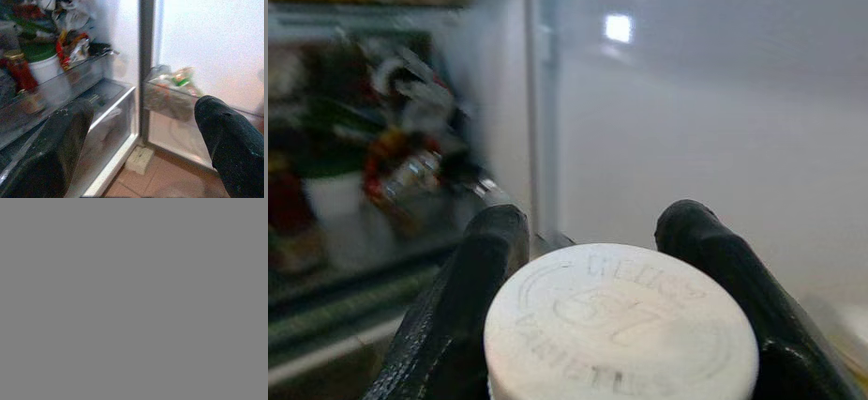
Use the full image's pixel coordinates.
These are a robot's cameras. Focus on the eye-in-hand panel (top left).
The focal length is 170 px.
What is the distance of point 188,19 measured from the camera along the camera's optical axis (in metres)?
0.404

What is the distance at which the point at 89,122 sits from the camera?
0.095 m

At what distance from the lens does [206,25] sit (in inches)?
15.40

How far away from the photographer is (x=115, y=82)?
64.8 centimetres

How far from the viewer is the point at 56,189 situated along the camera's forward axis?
63mm

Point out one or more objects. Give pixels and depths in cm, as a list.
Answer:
- crisper drawer [104,124]: 52.7 cm

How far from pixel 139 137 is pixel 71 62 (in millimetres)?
466

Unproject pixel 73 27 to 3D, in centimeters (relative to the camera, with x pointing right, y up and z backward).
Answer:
(-17.8, 21.5, -49.4)

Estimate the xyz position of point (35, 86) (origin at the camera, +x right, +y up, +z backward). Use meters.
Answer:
(-0.252, 0.033, -0.428)

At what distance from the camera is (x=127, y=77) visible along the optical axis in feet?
2.012

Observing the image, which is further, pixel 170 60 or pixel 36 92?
pixel 170 60

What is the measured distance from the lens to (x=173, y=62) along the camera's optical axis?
484mm

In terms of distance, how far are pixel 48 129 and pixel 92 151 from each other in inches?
19.99

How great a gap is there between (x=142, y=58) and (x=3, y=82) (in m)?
0.369

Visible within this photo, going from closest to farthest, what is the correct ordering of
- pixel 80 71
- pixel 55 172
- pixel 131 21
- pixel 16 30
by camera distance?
pixel 55 172 < pixel 16 30 < pixel 131 21 < pixel 80 71

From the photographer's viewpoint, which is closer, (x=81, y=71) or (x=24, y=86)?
(x=24, y=86)

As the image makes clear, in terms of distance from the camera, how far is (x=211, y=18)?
0.378m

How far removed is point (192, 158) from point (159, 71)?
0.402 metres
